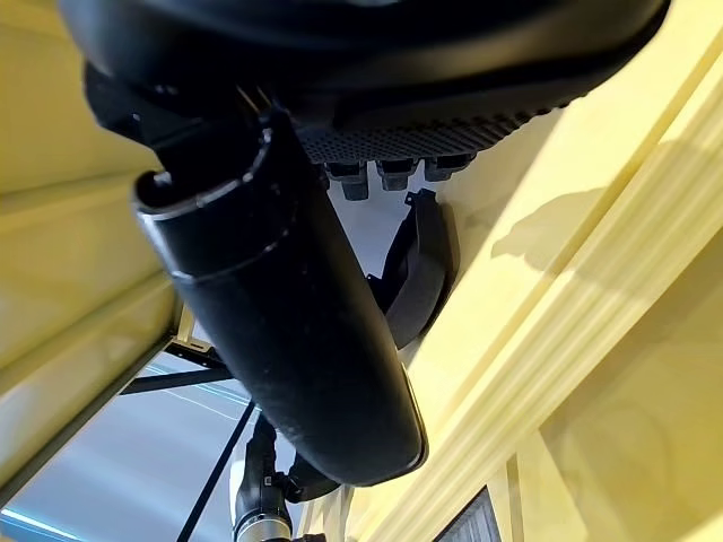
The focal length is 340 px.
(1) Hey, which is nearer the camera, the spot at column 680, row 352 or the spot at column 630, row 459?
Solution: spot at column 680, row 352
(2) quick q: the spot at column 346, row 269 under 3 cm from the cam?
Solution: No
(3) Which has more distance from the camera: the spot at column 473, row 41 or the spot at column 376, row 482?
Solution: spot at column 376, row 482
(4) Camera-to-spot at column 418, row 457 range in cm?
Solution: 9.1
